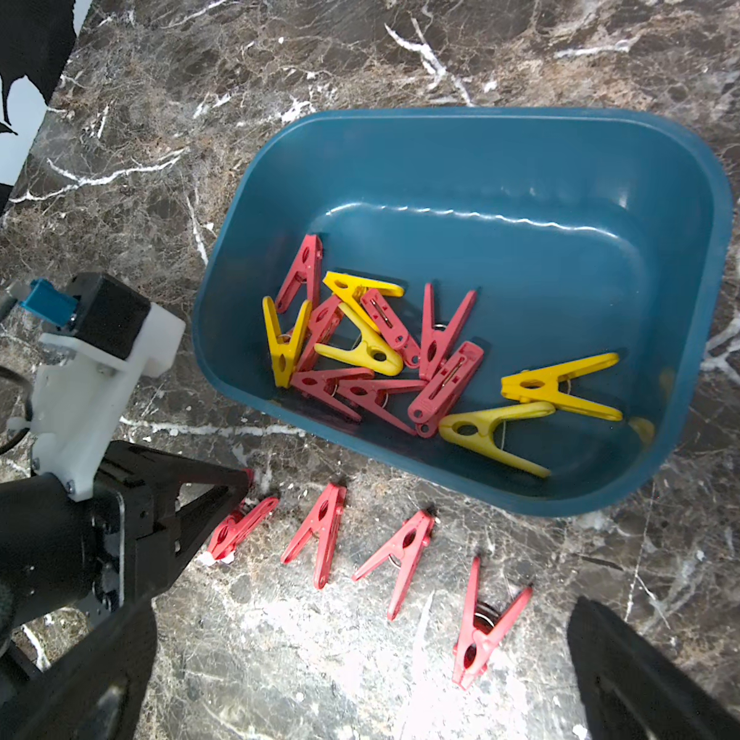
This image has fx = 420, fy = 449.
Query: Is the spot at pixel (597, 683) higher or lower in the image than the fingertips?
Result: lower
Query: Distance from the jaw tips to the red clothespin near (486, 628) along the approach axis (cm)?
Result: 7.2cm
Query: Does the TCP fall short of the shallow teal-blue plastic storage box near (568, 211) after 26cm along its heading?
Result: nope
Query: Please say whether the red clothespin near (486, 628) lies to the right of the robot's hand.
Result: yep
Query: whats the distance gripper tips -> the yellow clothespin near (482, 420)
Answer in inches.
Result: 5.6in
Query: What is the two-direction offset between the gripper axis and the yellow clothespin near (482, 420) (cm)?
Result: right by 6.3cm, then down by 2.7cm
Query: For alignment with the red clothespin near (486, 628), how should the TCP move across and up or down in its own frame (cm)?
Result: right by 6.2cm, then down by 10.7cm
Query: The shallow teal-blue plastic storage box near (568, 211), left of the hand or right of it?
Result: right
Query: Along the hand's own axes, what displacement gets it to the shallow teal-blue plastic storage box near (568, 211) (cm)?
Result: right by 11.5cm, then up by 6.3cm, then forward by 18.4cm
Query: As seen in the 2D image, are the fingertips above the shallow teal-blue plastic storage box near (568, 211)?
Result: nope
